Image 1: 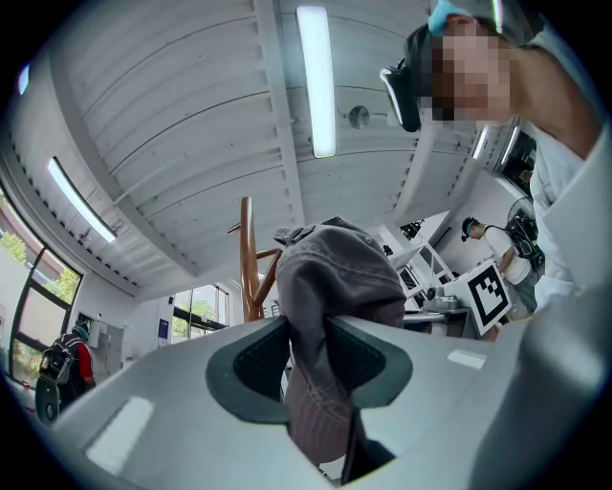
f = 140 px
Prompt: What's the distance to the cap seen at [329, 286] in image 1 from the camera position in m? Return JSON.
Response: {"answer_m": 0.10}

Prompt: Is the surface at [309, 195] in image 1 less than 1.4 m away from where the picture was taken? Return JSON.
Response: {"answer": false}

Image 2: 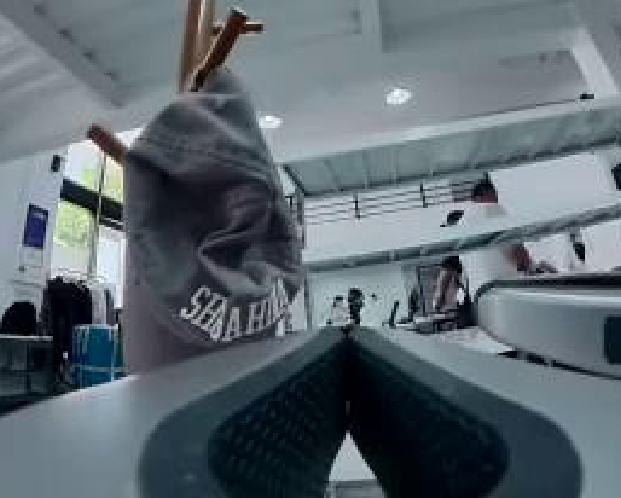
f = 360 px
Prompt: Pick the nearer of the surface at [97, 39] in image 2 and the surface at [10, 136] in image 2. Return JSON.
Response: {"answer": "surface at [97, 39] in image 2"}

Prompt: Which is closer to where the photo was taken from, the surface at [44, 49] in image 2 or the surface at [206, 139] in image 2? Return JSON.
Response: {"answer": "surface at [206, 139] in image 2"}

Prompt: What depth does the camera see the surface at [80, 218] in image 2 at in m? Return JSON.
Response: {"answer_m": 4.74}

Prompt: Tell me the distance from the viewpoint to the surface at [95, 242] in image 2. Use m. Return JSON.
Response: {"answer_m": 5.04}

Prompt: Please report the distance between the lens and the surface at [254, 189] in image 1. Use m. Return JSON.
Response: {"answer_m": 1.53}

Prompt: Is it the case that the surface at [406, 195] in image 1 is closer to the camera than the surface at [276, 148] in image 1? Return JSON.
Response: {"answer": false}

